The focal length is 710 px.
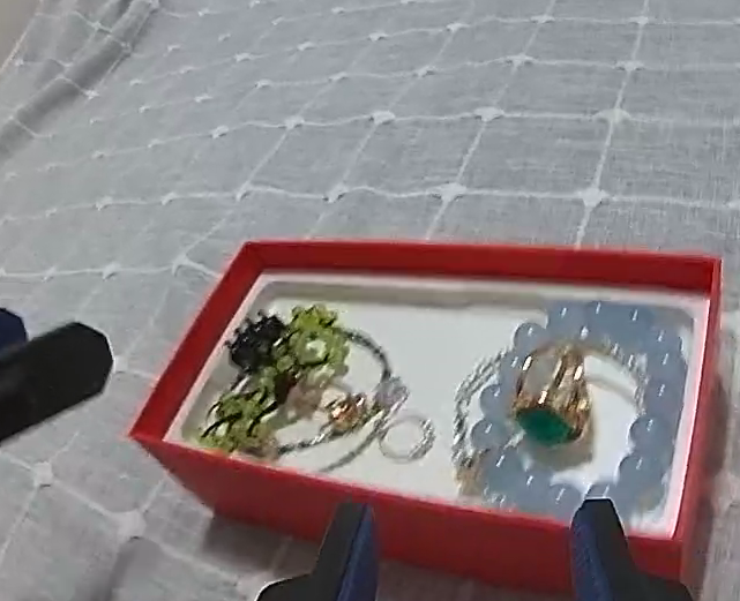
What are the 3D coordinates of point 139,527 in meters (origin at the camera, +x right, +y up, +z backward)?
(-0.098, -0.092, -0.273)

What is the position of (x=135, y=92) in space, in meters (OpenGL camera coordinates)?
(-0.243, 0.210, -0.675)

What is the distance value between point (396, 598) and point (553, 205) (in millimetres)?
193

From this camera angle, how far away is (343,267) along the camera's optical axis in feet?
0.872

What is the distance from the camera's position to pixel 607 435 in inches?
7.34

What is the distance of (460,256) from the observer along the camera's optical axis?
0.237m

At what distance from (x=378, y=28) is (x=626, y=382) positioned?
45.8cm

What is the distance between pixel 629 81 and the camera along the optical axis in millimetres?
384

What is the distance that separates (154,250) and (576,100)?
267 mm

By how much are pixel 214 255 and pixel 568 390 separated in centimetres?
25.5

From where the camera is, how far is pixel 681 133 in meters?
0.331

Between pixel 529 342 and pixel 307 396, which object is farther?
pixel 307 396

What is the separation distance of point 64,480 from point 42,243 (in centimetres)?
26.0

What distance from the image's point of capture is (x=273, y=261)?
0.920 ft

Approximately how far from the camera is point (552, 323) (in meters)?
0.213

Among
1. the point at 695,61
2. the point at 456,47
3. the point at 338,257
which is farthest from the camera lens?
the point at 456,47

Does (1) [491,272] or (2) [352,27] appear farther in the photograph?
(2) [352,27]

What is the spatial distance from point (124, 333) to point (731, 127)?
34.0 centimetres

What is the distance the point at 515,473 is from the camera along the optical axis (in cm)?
18.9

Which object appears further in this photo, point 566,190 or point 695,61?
point 695,61

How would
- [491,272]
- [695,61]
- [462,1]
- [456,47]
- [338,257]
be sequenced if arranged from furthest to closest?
[462,1]
[456,47]
[695,61]
[338,257]
[491,272]

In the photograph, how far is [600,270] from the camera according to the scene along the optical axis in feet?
0.697

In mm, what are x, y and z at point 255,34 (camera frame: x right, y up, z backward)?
(-121, 267, -674)
